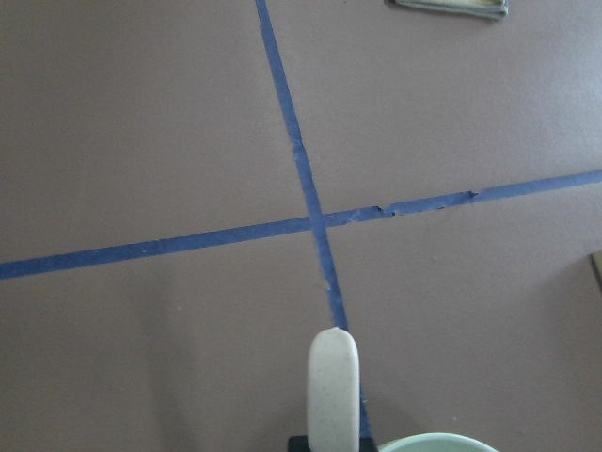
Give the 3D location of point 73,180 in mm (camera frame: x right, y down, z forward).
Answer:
(-143, -30, 275)

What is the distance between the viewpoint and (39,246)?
0.259 meters

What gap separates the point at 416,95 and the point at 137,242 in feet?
0.794

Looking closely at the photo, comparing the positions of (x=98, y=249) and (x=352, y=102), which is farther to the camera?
(x=352, y=102)

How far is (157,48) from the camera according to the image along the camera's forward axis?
1.034ft

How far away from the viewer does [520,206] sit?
346mm

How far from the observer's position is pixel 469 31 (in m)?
0.391

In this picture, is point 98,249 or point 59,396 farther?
point 98,249

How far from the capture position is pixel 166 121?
0.986 feet

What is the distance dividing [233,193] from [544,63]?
0.315 metres

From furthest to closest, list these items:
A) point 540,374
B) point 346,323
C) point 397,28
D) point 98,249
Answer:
point 397,28, point 540,374, point 346,323, point 98,249

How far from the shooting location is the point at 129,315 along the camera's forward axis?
0.259 m

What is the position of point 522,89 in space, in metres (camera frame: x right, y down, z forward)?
(0.194, -0.122, 0.384)

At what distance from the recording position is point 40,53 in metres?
0.295

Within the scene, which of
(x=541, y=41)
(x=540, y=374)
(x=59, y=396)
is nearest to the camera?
(x=59, y=396)

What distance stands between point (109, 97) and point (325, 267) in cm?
18.6

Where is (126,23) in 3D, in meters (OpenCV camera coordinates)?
(-0.127, -0.149, 0.316)

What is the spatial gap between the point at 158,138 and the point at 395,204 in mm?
173

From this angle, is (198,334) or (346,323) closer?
(198,334)

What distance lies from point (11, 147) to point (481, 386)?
34.1 centimetres

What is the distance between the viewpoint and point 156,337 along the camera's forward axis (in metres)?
0.258

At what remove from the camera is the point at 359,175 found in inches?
12.67

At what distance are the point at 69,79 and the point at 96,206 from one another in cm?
9.3
